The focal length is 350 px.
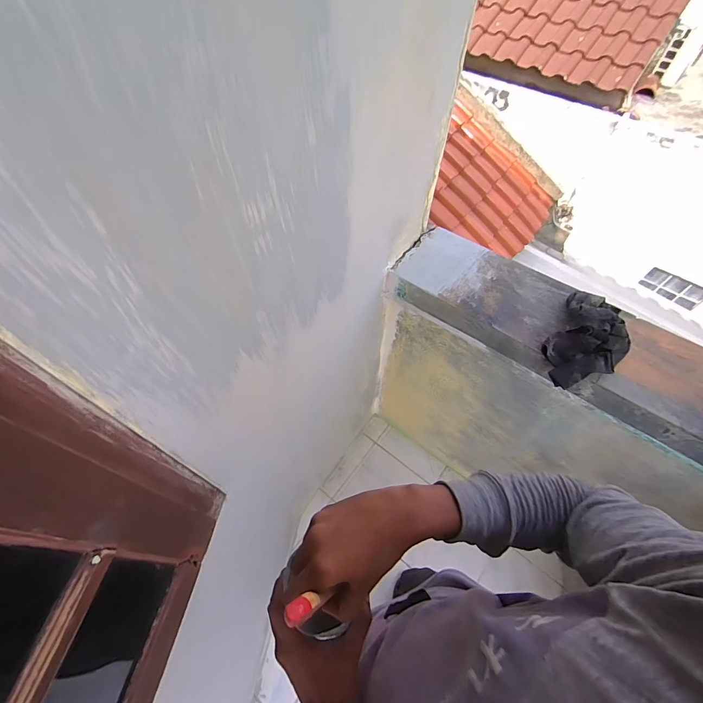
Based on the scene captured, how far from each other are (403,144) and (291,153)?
0.284m

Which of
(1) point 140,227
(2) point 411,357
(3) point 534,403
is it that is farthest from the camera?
(2) point 411,357

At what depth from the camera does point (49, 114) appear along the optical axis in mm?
225

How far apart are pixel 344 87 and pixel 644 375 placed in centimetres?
78.5

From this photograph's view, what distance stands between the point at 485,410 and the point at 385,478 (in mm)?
580

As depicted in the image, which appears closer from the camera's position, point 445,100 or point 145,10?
point 145,10

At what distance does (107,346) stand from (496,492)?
0.396m

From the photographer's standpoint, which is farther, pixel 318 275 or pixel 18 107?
pixel 318 275

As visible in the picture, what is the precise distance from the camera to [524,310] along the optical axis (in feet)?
2.578

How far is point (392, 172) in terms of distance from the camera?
619 mm

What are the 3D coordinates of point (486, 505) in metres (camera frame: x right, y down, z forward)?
(0.134, 0.152, 0.348)

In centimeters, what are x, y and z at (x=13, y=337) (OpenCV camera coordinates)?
(-23.0, -0.9, 24.0)

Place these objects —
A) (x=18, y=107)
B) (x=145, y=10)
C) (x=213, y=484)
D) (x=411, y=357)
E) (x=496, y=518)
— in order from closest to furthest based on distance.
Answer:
(x=18, y=107) < (x=145, y=10) < (x=496, y=518) < (x=213, y=484) < (x=411, y=357)

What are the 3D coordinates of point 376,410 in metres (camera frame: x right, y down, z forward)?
(0.114, 0.265, 1.587)

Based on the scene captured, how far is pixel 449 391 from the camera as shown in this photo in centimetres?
114.0

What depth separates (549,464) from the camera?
1.052 metres

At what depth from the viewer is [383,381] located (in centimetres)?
139.5

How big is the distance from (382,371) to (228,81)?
102.1cm

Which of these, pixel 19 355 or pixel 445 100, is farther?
pixel 445 100

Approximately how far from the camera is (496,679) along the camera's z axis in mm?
254

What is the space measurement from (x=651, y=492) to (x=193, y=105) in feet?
3.878

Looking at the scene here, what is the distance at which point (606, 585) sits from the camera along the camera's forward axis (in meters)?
0.257

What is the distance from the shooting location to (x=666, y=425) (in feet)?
2.153
